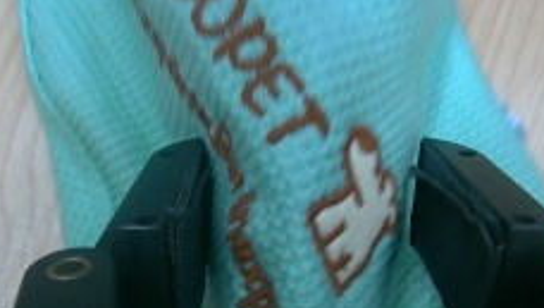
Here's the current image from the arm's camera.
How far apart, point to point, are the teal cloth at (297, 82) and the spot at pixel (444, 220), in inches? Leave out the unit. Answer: 1.3
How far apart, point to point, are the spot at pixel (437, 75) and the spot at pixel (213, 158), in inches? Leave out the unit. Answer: 2.2
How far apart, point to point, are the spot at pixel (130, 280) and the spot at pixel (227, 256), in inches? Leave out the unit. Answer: 0.7
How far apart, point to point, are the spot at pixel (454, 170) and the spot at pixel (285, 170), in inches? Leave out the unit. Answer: 1.2
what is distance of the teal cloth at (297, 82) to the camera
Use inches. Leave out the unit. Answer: 3.2
